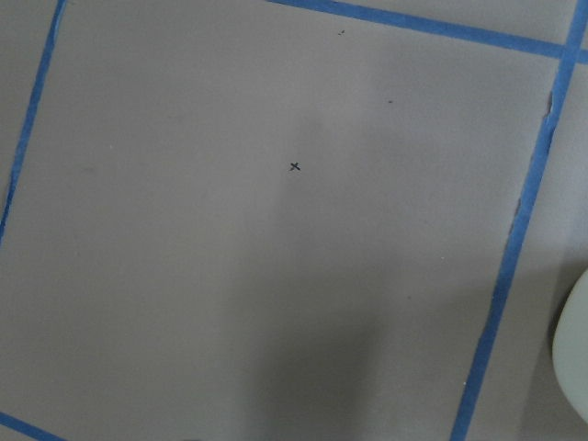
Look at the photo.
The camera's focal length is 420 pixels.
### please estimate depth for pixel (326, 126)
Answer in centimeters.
It's 32.5 centimeters away.

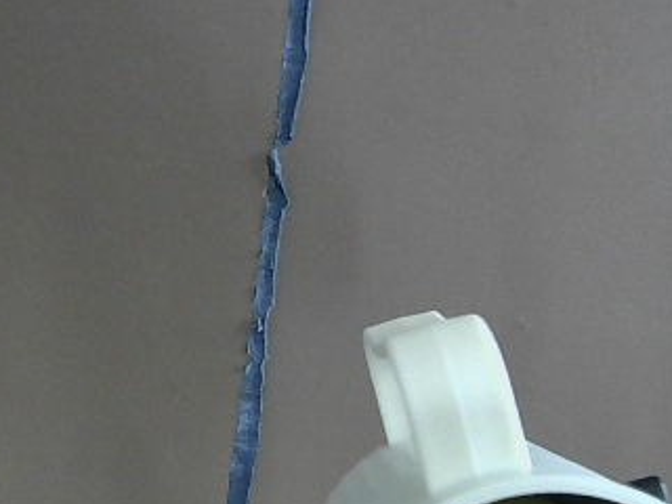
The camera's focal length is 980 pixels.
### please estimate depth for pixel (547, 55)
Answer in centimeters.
It's 38.3 centimeters away.

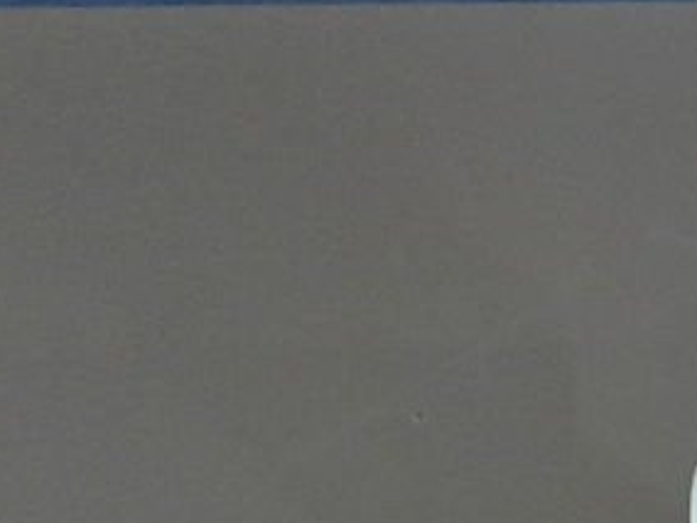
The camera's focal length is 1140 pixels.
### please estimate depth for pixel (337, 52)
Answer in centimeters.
It's 26.1 centimeters away.

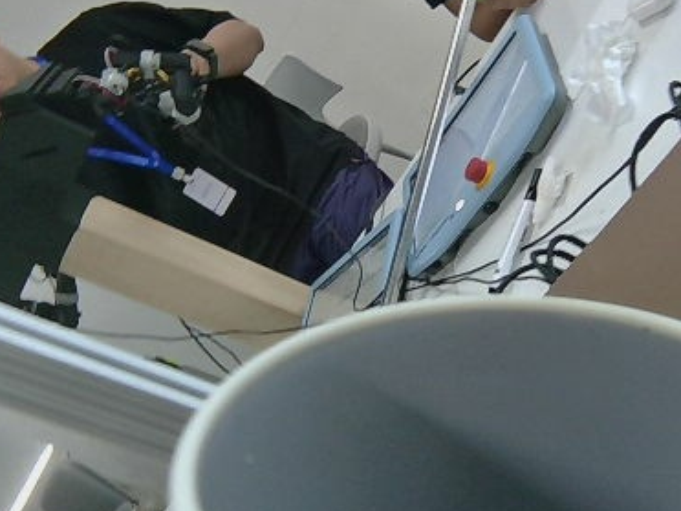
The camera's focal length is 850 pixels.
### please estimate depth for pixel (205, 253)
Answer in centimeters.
It's 137.7 centimeters away.

